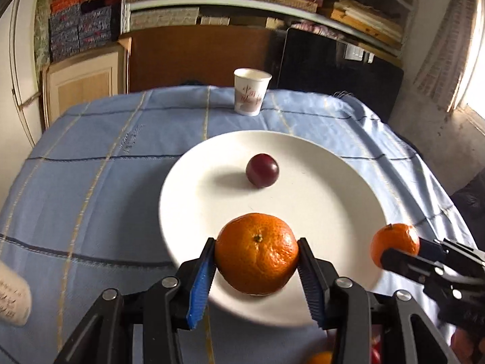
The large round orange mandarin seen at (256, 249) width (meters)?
0.044 m.
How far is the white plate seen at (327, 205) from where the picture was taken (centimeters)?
25.8 cm.
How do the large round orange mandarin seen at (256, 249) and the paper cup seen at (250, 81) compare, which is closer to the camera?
The large round orange mandarin.
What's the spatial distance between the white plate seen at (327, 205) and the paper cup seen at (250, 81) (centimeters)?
25.5 cm.
